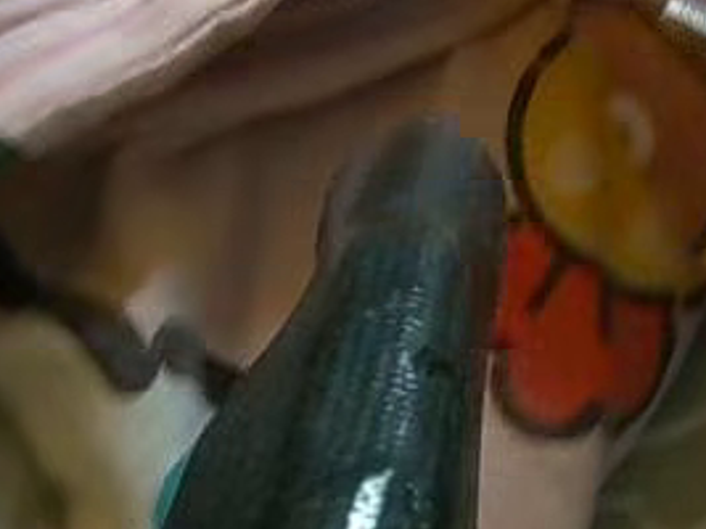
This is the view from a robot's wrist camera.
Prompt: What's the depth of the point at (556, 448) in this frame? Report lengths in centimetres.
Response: 19.7cm.

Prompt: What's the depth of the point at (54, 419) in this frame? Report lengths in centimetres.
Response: 19.9cm.

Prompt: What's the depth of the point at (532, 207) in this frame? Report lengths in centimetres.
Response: 21.1cm.

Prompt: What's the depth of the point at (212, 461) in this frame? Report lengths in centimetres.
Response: 6.5cm.

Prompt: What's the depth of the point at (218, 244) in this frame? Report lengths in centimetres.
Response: 21.2cm.

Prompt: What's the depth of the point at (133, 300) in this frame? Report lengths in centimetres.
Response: 20.5cm.

